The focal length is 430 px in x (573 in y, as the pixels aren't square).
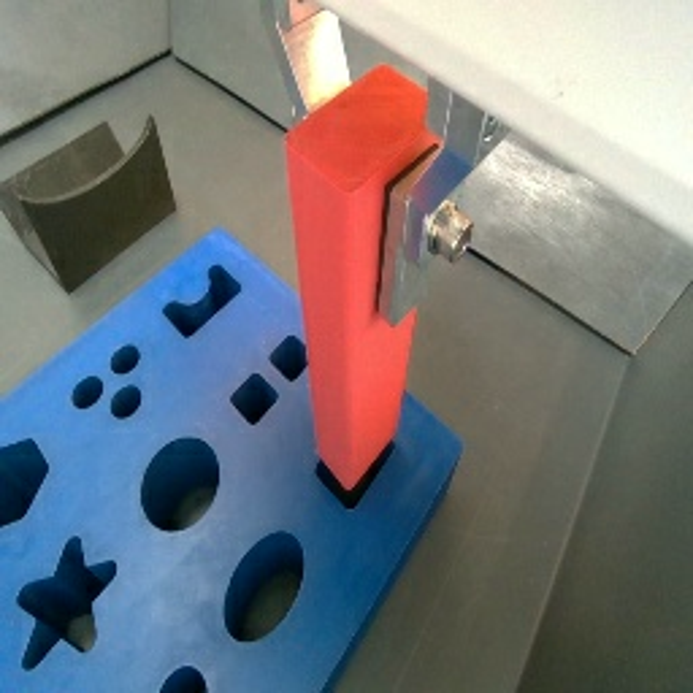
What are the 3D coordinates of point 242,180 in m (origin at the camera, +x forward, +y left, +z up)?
(0.459, 0.104, 0.138)

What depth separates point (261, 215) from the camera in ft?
1.41

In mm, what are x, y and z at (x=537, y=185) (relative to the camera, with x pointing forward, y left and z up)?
(377, -178, 110)

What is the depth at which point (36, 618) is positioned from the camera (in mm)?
203

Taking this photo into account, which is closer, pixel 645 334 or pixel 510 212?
pixel 645 334

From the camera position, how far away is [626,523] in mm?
235

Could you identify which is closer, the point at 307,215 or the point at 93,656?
the point at 307,215

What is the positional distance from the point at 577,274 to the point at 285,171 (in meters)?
0.30

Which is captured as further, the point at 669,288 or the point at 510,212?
the point at 510,212

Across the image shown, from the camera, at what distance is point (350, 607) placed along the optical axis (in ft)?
0.68

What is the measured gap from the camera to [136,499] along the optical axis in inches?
9.12

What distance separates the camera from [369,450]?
21.8cm

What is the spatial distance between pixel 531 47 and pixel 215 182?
43.1 cm

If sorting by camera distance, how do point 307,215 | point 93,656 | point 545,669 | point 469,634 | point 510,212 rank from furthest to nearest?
point 510,212 > point 469,634 > point 545,669 > point 93,656 > point 307,215

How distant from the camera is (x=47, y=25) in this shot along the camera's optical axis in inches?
18.83

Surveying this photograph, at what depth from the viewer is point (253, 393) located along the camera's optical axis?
0.28 m

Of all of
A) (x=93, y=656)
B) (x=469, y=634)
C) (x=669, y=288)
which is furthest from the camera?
(x=669, y=288)

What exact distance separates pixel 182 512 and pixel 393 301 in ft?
0.67

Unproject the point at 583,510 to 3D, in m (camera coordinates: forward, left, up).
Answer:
(0.280, -0.163, -0.080)

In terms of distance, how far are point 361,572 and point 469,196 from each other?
294mm

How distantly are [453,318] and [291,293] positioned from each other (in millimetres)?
146

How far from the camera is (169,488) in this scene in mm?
265

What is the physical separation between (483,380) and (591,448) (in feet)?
0.28
